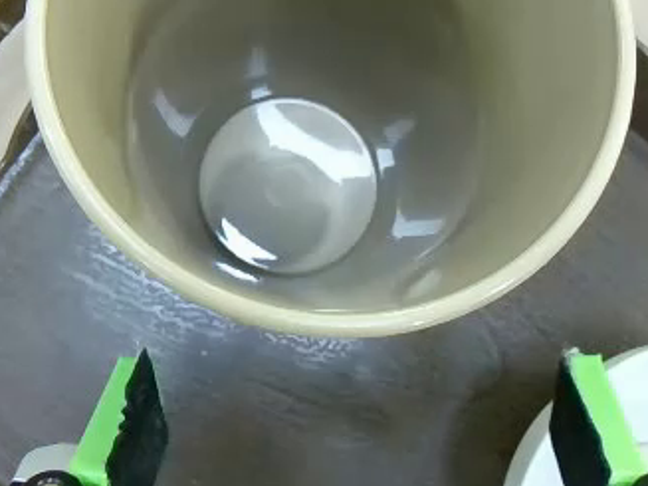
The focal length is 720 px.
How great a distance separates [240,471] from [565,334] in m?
0.123

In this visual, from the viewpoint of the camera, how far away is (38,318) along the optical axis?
9.86 inches

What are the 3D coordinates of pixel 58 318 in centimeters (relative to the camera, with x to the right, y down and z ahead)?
(-9.6, 2.9, 25.1)

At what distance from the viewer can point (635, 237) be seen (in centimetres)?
24.5

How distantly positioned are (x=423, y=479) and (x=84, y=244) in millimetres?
146

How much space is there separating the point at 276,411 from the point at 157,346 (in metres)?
0.047

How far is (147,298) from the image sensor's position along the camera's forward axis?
9.86 inches

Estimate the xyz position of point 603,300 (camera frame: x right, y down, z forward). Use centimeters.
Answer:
(10.0, 2.2, 24.5)

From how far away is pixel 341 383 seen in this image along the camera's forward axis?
0.800 feet

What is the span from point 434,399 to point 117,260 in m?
0.122

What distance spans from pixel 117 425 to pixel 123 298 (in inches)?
5.56

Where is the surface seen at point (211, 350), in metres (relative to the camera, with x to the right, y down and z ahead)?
(-0.039, 0.037, 0.245)

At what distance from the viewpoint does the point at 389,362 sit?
24.4 centimetres

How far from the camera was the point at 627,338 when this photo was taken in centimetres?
24.4

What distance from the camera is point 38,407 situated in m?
0.248

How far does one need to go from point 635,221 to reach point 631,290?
0.025 m

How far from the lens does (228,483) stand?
0.243 m

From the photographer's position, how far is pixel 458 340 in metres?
0.246
